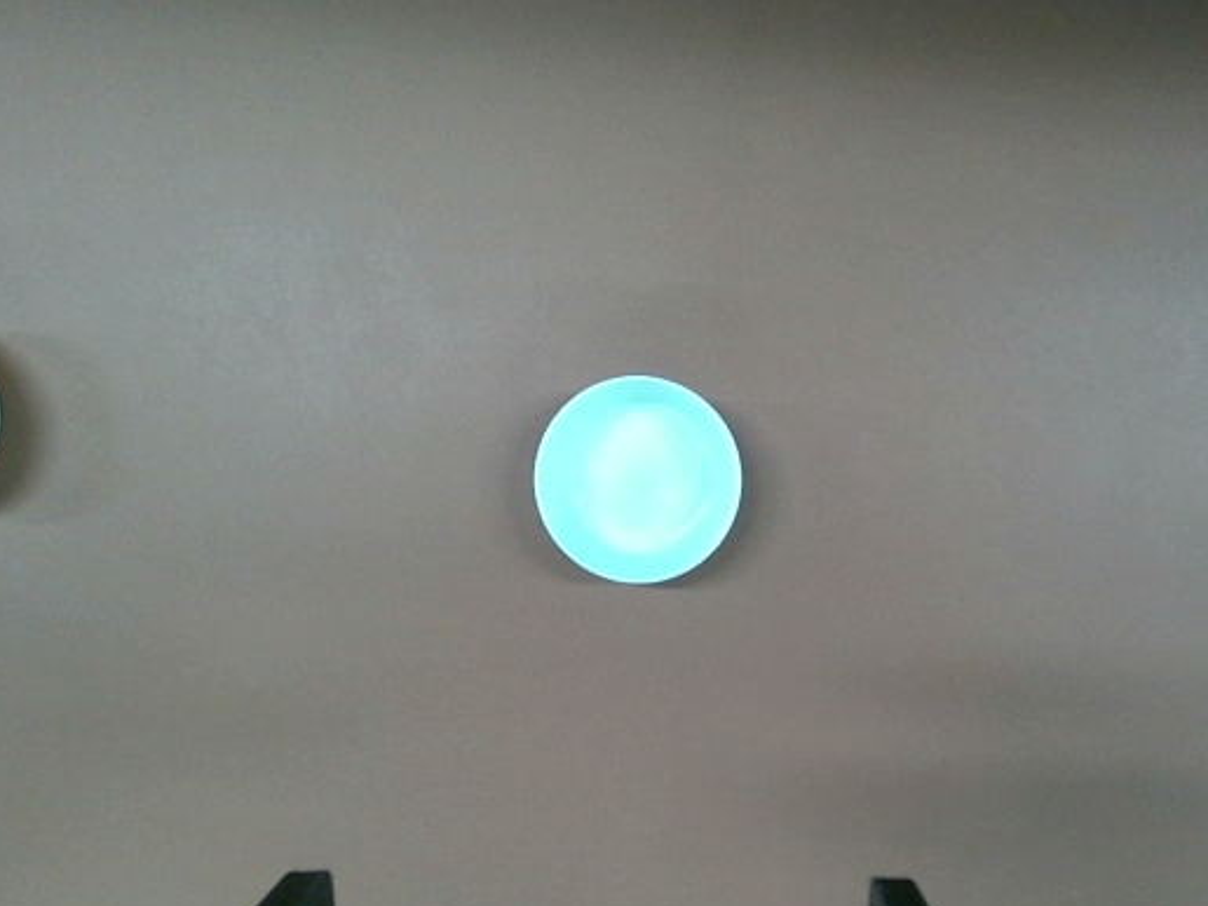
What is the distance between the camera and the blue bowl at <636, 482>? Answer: Roughly 56.3 cm.
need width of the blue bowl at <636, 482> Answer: Roughly 12.5 cm.
